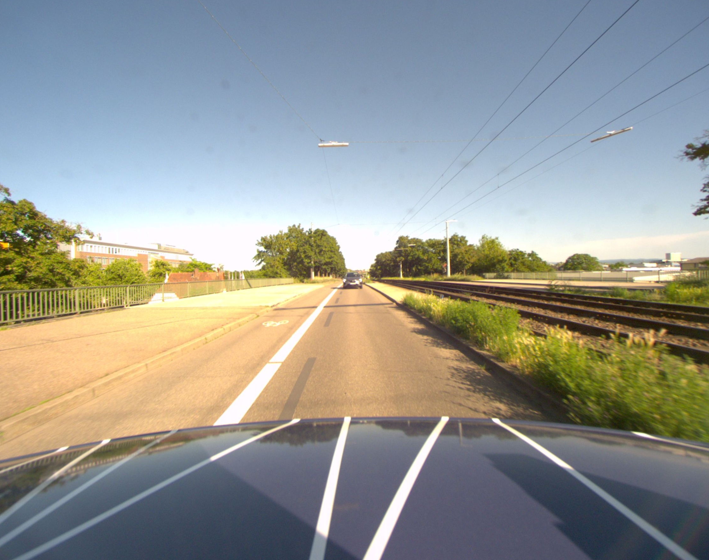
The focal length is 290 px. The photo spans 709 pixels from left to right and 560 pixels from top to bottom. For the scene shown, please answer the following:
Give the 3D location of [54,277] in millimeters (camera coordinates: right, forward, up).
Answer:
(-13320, 12530, 136)

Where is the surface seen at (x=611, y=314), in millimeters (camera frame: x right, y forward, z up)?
(7286, 8357, -966)

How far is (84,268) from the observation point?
12451 mm

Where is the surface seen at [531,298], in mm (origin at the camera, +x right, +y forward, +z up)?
(7306, 12087, -742)

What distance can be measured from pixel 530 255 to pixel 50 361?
185 ft

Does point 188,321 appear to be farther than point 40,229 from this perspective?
No

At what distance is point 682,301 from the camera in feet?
30.9

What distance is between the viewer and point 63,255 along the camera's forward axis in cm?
1221

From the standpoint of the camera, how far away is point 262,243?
2141 inches

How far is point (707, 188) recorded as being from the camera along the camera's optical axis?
50.3ft

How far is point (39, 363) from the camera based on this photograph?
5141mm

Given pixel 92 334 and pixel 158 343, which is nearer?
pixel 158 343

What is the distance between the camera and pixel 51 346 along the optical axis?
616 centimetres

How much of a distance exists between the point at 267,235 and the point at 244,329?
47.5 metres

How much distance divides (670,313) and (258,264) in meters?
55.0

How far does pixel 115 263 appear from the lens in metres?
68.4

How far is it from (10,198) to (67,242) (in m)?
2.36

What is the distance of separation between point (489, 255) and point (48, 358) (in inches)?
2160

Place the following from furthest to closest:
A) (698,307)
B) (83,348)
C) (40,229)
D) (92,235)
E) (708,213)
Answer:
(708,213) > (92,235) > (40,229) > (698,307) > (83,348)

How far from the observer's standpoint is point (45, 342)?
6616mm

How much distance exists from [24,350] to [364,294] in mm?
16651

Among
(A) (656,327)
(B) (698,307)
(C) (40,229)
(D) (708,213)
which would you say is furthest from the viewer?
(D) (708,213)

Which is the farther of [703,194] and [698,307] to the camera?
[703,194]
